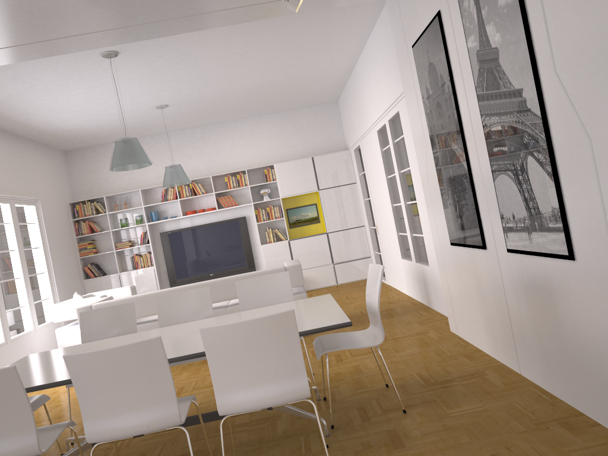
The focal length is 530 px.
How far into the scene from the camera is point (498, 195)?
342 centimetres

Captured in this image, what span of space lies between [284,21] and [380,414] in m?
4.17

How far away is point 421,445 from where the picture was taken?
2.91 metres

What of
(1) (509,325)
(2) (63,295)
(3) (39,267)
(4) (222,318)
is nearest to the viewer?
(1) (509,325)

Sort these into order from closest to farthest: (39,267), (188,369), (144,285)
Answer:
(188,369) < (39,267) < (144,285)

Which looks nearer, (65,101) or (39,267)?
(65,101)

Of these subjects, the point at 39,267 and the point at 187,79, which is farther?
the point at 39,267

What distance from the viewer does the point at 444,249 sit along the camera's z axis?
4.84m

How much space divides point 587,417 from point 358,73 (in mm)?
6091

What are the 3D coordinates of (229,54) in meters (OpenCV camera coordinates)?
(-0.91, -1.99, 6.44)

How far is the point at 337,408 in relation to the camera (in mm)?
3698

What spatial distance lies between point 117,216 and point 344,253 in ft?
14.4

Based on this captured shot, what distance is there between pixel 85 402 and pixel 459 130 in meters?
2.99

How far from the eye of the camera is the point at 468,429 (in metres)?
2.98

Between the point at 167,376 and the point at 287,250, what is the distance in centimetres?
732

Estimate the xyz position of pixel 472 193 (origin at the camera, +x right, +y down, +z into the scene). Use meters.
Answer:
(1.24, -0.17, 3.87)

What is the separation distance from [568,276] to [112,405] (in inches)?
95.7

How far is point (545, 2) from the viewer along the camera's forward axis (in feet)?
8.25

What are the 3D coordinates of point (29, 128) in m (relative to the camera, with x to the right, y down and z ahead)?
(-4.18, -1.35, 8.02)

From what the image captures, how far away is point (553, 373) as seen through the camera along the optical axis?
3.18 metres

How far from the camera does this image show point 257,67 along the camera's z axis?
718 cm

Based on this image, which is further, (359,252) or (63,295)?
(359,252)

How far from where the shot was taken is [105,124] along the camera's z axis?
866 centimetres
